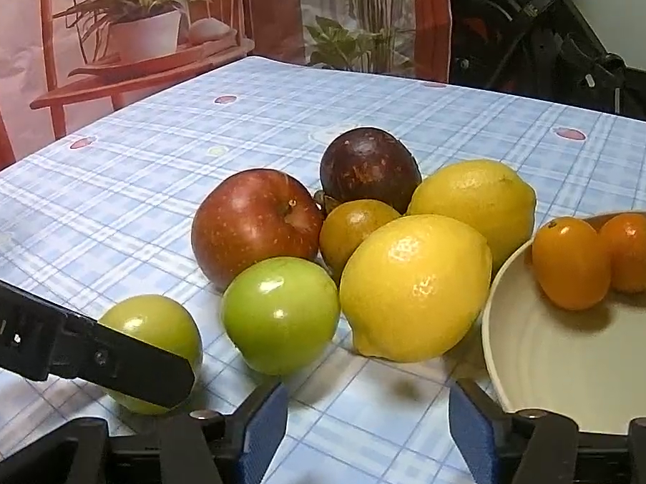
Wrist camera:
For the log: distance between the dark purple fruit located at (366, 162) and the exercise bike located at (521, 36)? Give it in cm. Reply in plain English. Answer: distance from the dark purple fruit located at (366, 162) to the exercise bike located at (521, 36) is roughly 106.2 cm
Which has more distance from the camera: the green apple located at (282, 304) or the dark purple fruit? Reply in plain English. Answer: Of the dark purple fruit and the green apple located at (282, 304), the one sitting further away is the dark purple fruit.
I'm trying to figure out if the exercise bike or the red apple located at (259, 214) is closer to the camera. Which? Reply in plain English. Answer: Of the exercise bike and the red apple located at (259, 214), the lower depth value goes to the red apple.
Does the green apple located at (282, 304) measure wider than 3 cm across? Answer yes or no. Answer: Yes.
